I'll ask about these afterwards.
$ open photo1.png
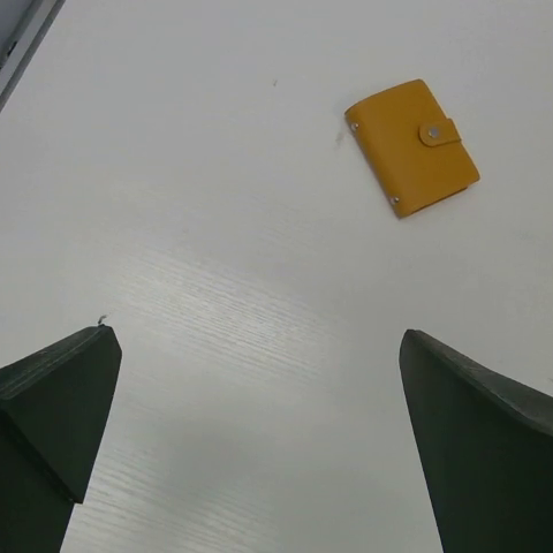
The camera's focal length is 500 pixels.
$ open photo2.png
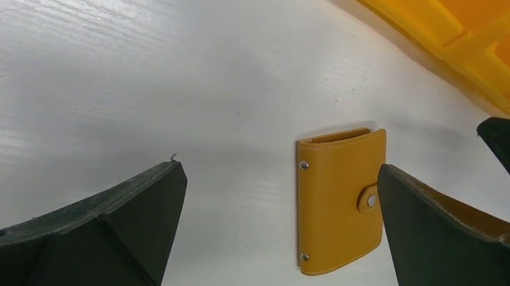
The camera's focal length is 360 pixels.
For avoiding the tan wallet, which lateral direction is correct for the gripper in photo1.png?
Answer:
left
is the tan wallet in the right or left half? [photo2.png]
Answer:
right
